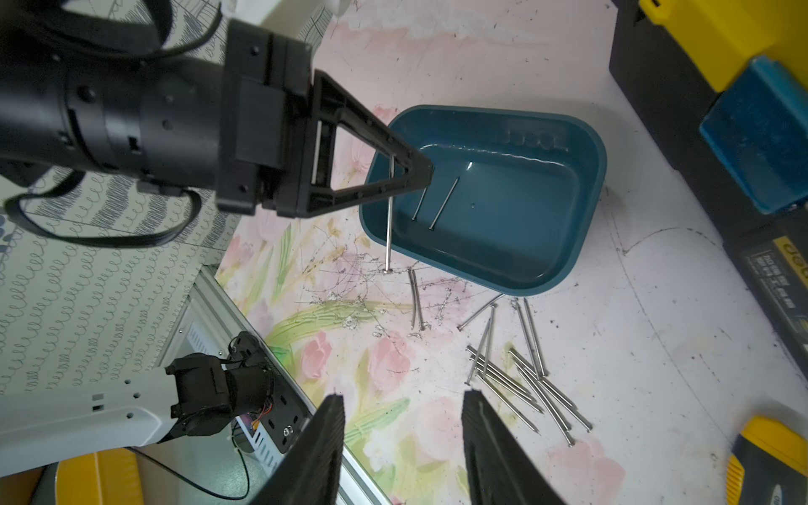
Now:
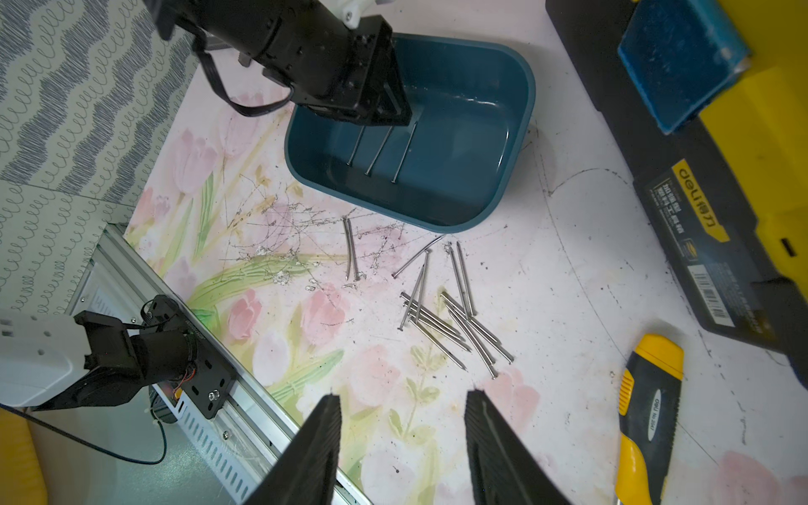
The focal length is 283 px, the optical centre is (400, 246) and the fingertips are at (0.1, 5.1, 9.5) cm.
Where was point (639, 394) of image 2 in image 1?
[753, 486]
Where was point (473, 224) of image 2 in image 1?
[546, 287]
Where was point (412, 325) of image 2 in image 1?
[479, 380]
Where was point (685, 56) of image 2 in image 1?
[783, 149]
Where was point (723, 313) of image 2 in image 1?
out of view
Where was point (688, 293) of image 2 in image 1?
[804, 371]
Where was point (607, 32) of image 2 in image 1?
[684, 107]
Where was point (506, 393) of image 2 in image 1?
[585, 464]
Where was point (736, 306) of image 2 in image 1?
out of view
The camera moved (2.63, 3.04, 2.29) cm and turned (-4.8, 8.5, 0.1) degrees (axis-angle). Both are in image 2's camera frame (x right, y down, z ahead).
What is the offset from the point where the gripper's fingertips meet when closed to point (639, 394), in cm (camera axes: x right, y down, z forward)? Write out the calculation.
Same point in image 1: (753, 486)
Lens distortion: small, but non-square pixels can throw off triangulation
Estimated depth ≈ 22.5 cm
Right of the camera ≈ 19.1 cm
Down from the camera ≈ 11.0 cm
From the fingertips = (right, down, depth) − fingertips = (19.1, 11.0, 22.5) − (0.1, 5.1, 9.5) = (19.0, 5.9, 13.0) cm
Would the fingertips close on that exact spot? no
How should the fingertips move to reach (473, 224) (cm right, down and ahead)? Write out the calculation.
Same point in image 1: (546, 287)
Lens distortion: small, but non-square pixels can throw off triangulation
Estimated depth ≈ 24.0 cm
Right of the camera = (x − centre x) × depth ÷ focal length = (473 − 400) × 24.0 ÷ 283 = 6.2 cm
Down from the camera = (y − centre y) × depth ÷ focal length = (224 − 246) × 24.0 ÷ 283 = -1.9 cm
From the fingertips = (right, down, depth) − fingertips = (6.2, -1.9, 24.0) − (0.1, 5.1, 9.5) = (6.1, -7.0, 14.5) cm
Would the fingertips close on that exact spot? no
